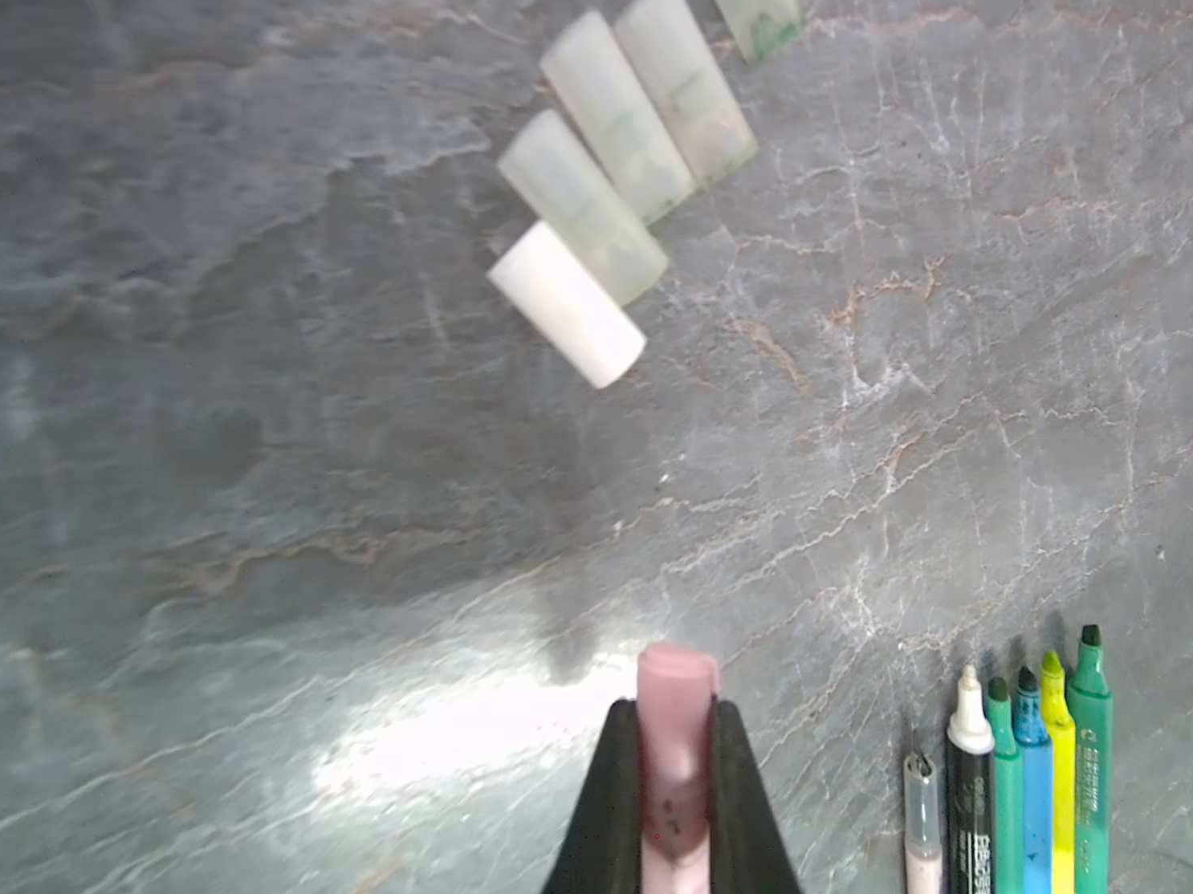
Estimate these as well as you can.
pastel pink plastic pen cap pixel:
<676, 676>
grey marbled desk position in the image:
<222, 444>
the frosted caps at <612, 119> breadth:
1.5 cm
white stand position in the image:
Not in the image
